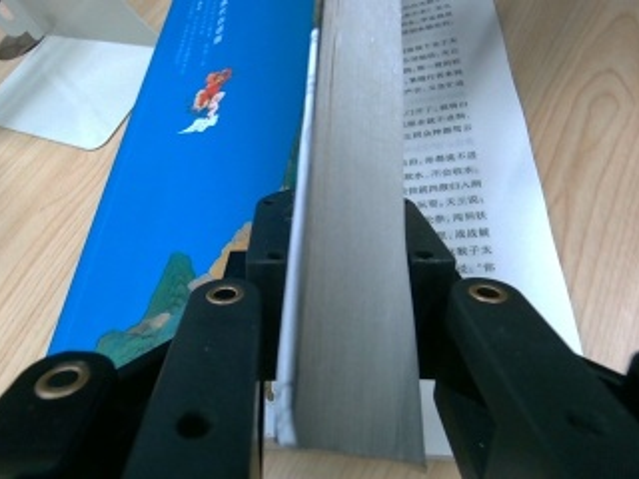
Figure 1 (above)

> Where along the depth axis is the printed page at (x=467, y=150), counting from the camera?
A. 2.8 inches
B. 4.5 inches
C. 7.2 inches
C
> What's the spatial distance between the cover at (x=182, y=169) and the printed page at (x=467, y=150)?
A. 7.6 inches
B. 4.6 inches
B
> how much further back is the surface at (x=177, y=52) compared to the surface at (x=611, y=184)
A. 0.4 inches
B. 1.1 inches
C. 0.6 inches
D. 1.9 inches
D
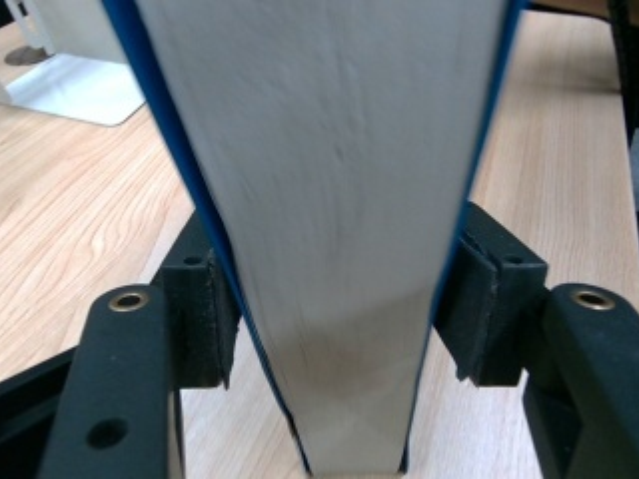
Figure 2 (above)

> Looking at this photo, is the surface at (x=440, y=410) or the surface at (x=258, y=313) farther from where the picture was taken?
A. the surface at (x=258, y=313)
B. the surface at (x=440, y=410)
B
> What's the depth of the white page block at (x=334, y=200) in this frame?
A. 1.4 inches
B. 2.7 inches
B
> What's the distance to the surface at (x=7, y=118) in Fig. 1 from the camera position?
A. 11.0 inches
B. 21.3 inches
A
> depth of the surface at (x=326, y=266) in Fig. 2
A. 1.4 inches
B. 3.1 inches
B
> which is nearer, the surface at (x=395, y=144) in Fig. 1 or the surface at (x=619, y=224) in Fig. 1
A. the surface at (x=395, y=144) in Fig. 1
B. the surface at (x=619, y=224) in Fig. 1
A
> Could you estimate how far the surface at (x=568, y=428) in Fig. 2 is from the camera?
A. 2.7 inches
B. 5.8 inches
A
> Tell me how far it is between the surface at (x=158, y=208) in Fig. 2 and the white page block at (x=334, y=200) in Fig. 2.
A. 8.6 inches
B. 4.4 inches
A
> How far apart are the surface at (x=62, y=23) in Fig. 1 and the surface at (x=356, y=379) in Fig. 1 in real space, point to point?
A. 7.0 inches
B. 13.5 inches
B
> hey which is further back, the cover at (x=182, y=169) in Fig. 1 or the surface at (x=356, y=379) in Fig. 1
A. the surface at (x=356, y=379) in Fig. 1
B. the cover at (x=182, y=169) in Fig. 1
B
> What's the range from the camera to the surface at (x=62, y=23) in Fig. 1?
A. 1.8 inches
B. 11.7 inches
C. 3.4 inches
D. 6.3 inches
B
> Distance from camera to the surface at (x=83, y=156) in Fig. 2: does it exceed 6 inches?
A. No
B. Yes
B
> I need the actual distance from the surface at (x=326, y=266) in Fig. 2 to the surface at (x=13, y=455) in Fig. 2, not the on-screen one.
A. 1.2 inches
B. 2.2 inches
B
